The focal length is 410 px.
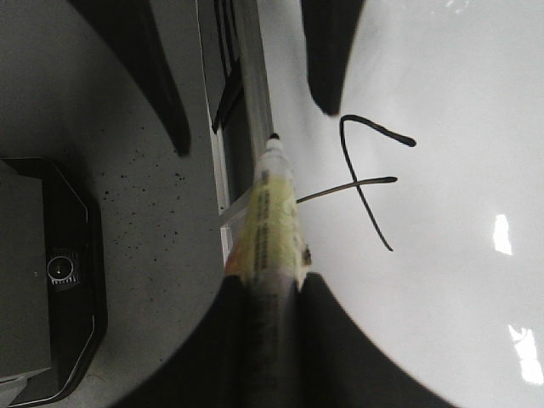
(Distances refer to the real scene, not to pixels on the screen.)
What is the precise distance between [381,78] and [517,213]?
0.368 ft

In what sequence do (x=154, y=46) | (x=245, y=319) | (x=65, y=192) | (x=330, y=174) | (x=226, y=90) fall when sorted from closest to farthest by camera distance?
(x=245, y=319)
(x=154, y=46)
(x=330, y=174)
(x=226, y=90)
(x=65, y=192)

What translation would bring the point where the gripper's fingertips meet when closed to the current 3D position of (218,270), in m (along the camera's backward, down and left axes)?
(-0.972, 0.166, 0.148)

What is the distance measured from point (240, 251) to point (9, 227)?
73.8 centimetres

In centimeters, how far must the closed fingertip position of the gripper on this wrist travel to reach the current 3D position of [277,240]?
1.9

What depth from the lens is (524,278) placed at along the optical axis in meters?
0.216

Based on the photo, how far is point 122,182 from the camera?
3.544 ft

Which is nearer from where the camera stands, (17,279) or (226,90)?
(226,90)

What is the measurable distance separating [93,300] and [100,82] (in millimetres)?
574

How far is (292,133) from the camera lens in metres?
0.300

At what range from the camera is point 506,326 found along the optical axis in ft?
0.720

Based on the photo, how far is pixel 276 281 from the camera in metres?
0.111

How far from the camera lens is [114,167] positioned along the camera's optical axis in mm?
1083

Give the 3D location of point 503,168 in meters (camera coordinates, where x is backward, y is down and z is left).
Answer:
(-0.224, -0.014, -0.122)

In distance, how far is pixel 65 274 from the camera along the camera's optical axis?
2.743ft

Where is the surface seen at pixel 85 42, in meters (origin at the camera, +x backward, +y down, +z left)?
(-1.129, -0.411, 0.511)

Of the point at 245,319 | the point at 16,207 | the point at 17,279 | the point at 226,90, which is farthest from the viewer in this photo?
the point at 16,207

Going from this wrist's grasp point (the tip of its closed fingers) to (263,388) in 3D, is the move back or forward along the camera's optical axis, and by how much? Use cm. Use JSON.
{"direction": "back", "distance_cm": 2.8}

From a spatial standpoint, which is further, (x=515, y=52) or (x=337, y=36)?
(x=515, y=52)

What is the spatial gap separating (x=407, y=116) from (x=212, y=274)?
901mm

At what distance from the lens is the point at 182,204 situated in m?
1.110

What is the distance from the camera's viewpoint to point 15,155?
101.8 cm

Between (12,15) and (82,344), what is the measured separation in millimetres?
859

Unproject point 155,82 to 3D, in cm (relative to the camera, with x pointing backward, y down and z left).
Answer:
(-13.3, -3.6, 3.8)

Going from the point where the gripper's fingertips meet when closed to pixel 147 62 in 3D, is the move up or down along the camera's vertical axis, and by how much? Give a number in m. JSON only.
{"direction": "up", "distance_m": 0.072}

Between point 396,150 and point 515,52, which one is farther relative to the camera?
point 396,150

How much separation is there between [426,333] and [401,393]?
0.647 ft
